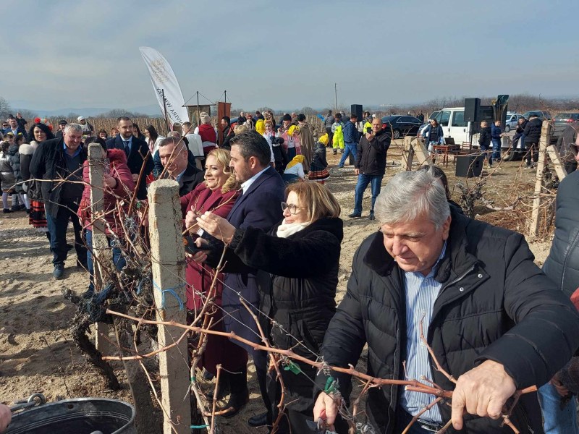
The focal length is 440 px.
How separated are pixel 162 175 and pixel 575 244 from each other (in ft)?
7.15

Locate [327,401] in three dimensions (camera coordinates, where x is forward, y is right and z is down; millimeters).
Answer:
(1575, 136, 664)

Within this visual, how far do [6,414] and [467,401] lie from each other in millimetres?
1602

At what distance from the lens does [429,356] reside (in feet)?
5.32

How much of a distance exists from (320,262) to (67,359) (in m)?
2.93

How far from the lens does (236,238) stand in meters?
2.18

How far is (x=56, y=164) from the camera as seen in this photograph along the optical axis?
5.23 m

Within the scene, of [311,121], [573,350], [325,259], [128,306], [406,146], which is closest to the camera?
[573,350]

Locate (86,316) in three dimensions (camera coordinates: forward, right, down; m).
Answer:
(2.78, -1.29, 0.63)

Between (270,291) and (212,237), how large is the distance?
476 mm

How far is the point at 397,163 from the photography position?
15.2 m

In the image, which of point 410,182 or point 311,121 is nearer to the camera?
point 410,182

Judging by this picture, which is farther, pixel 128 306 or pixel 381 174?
pixel 381 174

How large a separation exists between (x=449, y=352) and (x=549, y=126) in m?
5.95

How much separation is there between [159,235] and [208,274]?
1.08 meters

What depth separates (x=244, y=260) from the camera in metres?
2.16

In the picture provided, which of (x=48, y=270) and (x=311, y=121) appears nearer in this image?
(x=48, y=270)

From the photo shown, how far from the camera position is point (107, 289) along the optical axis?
2.78 metres

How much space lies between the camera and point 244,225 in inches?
105

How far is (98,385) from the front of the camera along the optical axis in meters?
3.50

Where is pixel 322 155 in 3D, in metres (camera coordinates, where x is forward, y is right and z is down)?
(9.50, 0.71, -1.32)

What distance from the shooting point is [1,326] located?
459 centimetres

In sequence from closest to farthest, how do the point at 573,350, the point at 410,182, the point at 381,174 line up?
the point at 573,350
the point at 410,182
the point at 381,174
